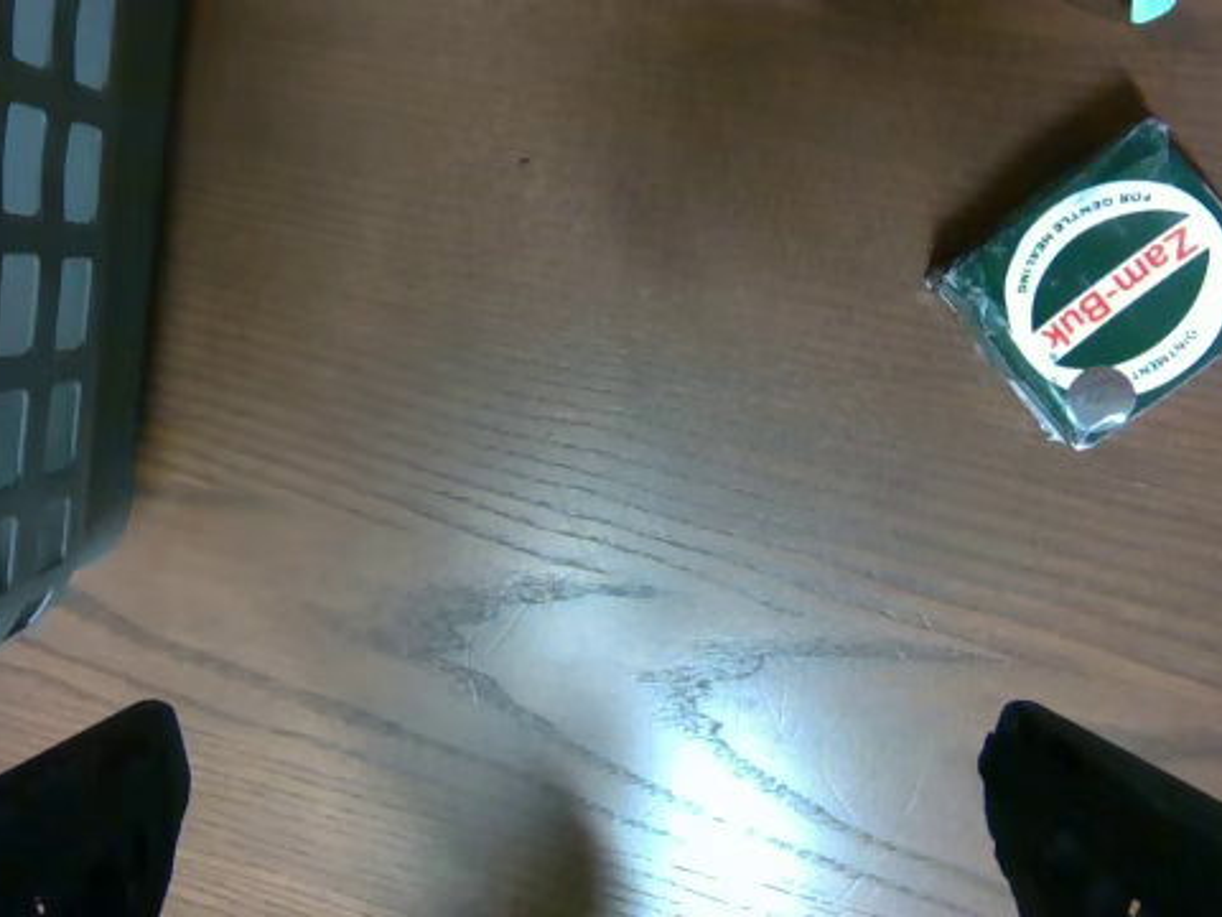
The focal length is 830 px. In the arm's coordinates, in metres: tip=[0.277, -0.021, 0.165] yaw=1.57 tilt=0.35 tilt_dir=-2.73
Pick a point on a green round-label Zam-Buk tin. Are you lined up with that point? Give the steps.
Green round-label Zam-Buk tin: pixel (1121, 284)
Spot straight below the gripper: (653, 489)
Gap right in the picture ≈ 0.122 m
Gap up in the picture ≈ 0.064 m
Picture right, in the arm's axes = (cos(yaw), sin(yaw)) = (cos(1.57), sin(1.57)) = (0.001, 1.000)
Picture up, in the arm's axes = (-sin(yaw), cos(yaw)) = (-1.000, 0.001)
Move = gap right × picture right + gap up × picture up = 0.122 × (0.001, 1.000) + 0.064 × (-1.000, 0.001) = (-0.064, 0.122) m
New position = tip + move = (0.277, -0.021) + (-0.064, 0.122) = (0.213, 0.101) m
Length of the move = √((-0.064)² + 0.122²) = 0.138 m
Lined up (within 0.02 m)? 0.138 ≥ 0.02, so no
